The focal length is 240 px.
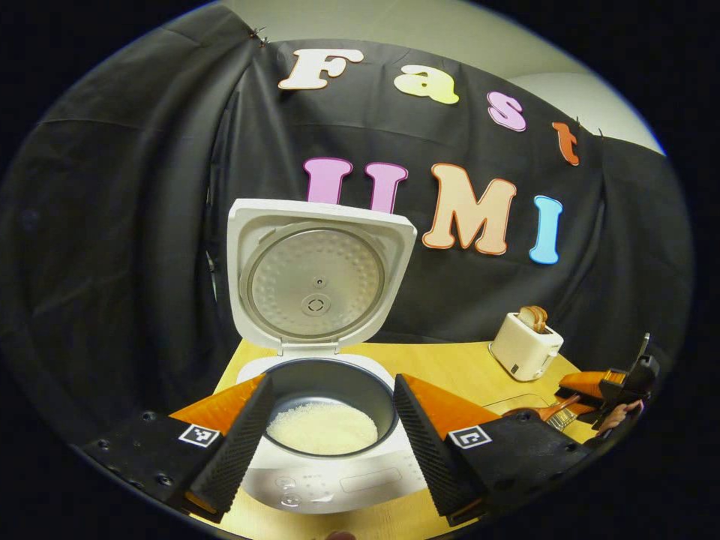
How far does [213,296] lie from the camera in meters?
0.636

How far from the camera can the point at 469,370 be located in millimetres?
571

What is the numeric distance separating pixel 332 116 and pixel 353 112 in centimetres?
6.7

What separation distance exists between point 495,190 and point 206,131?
894mm

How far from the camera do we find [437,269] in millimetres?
733

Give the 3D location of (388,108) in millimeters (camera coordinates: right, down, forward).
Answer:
(104, -565, 576)

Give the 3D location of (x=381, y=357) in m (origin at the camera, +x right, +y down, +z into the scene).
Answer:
(0.061, 0.265, 0.600)

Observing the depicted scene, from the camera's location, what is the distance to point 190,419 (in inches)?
2.53

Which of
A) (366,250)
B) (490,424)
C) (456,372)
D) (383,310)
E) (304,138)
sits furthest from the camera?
(304,138)

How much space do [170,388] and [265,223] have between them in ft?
2.316

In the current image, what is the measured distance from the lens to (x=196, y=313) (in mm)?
572

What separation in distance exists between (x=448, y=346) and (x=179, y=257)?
2.779 feet

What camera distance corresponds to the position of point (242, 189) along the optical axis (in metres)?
0.586

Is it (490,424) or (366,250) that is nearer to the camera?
(490,424)

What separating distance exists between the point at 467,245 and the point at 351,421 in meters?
0.646

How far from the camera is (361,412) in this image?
0.327m

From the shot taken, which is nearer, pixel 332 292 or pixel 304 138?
pixel 332 292

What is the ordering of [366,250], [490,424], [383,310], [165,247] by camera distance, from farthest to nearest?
[165,247], [383,310], [366,250], [490,424]

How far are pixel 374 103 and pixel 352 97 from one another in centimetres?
7.4

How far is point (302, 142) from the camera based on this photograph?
0.615m

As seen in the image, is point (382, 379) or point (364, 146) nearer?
point (382, 379)

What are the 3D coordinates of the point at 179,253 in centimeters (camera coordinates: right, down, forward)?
(-46.6, -5.4, 49.2)

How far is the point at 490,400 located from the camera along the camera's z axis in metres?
0.434
